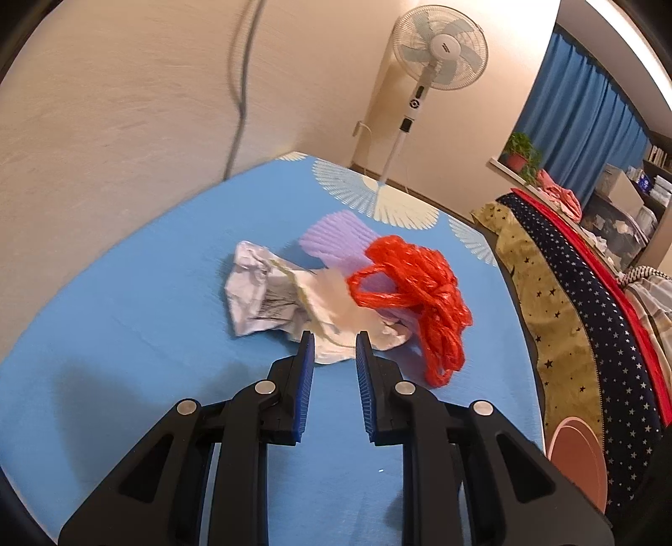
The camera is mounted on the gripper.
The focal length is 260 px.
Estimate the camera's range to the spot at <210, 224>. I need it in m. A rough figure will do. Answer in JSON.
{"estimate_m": 0.24}
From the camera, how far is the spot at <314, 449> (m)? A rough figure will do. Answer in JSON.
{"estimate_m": 0.13}
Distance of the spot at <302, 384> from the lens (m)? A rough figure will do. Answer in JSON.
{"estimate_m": 0.08}
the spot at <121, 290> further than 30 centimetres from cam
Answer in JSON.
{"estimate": false}
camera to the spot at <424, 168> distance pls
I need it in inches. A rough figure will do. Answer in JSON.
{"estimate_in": 52}
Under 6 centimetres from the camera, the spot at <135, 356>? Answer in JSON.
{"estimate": false}
